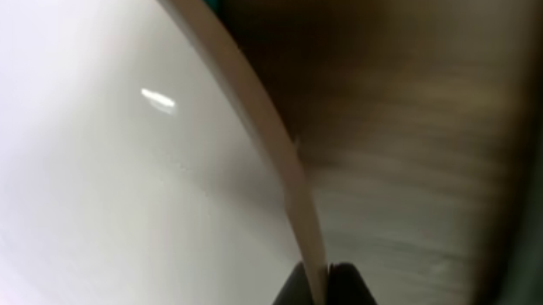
Question: How far away from the viewer does the surface at <3, 132> sit? In millimetres, please. Tell me briefly.
Answer: The estimated depth of the surface at <3, 132> from the camera is 142mm.

Question: How far away from the viewer does the surface at <27, 159> sit? In millimetres, please. Tell me briefly.
Answer: The estimated depth of the surface at <27, 159> from the camera is 144mm.

Question: How far away from the viewer does the surface at <486, 276> sit? In millimetres, please. Tell me briefly.
Answer: The estimated depth of the surface at <486, 276> from the camera is 172mm.

